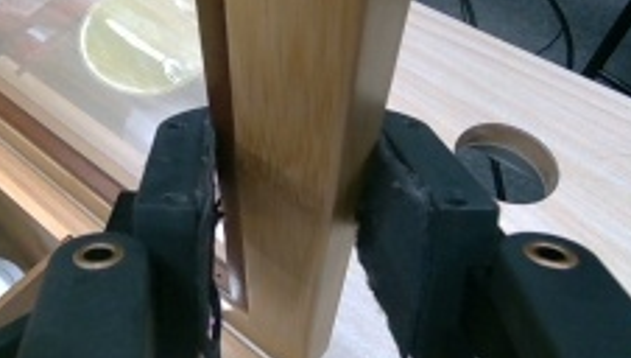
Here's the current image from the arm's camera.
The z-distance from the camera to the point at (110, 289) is 6.2cm.
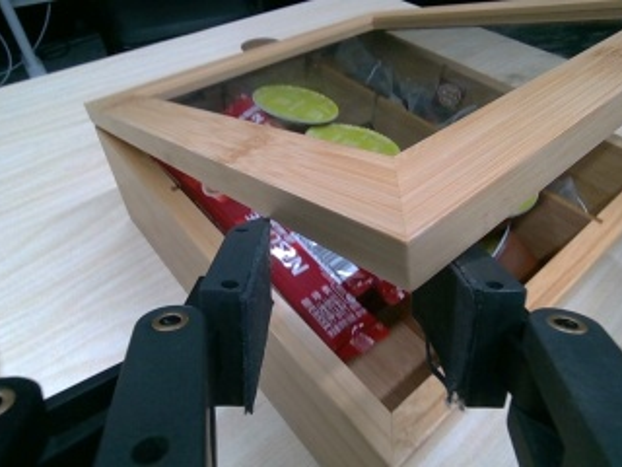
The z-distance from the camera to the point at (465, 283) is 7.5cm.
